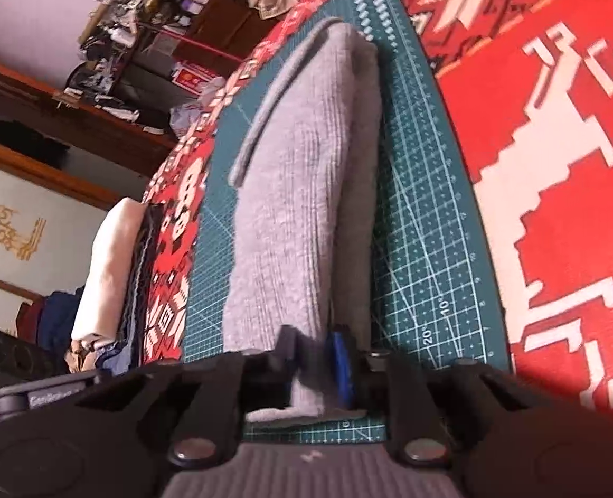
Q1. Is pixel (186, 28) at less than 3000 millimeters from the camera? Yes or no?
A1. yes

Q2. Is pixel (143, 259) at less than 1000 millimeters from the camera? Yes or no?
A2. yes

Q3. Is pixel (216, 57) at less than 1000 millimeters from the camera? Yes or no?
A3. no

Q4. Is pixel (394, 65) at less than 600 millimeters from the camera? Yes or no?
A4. yes

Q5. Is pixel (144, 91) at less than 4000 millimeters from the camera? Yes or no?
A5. yes

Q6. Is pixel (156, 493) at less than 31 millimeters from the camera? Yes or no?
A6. no

